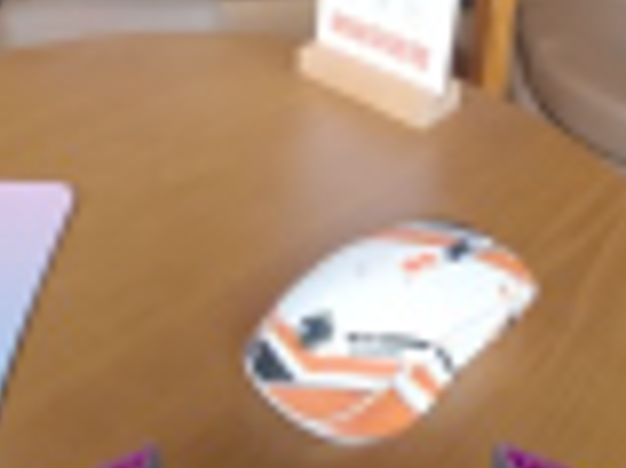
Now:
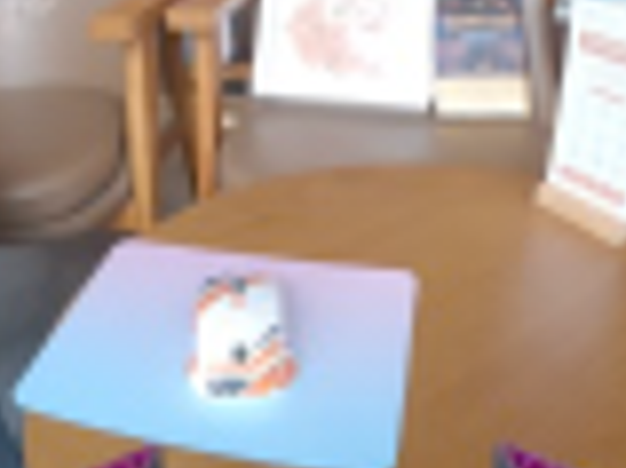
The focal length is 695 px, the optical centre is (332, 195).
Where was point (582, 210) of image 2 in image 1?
[368, 79]
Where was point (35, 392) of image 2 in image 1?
out of view
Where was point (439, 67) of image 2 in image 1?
out of view
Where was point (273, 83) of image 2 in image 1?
out of view
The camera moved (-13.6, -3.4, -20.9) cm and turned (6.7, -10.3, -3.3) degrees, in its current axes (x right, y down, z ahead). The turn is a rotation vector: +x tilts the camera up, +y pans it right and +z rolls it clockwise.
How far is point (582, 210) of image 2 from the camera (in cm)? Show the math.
In image 1: (368, 79)
Lens distortion: too large to triangulate
Depth ≈ 64.1 cm
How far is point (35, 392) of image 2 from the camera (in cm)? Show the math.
In image 1: out of view, so can't triangulate
Depth ≈ 43.8 cm
